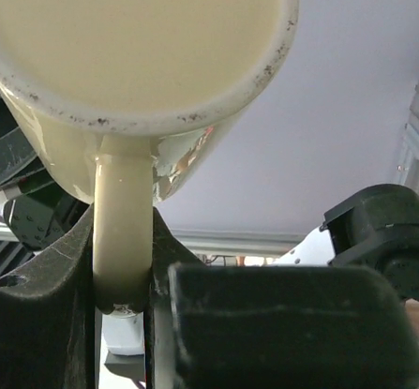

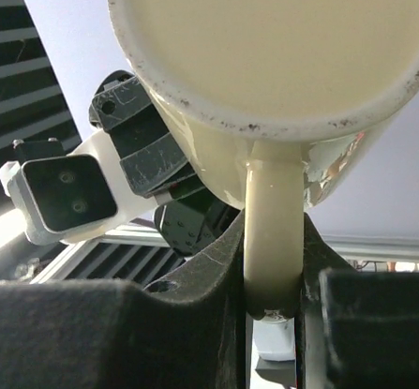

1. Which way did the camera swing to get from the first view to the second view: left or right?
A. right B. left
B. left
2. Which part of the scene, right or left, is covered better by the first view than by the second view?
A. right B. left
A. right
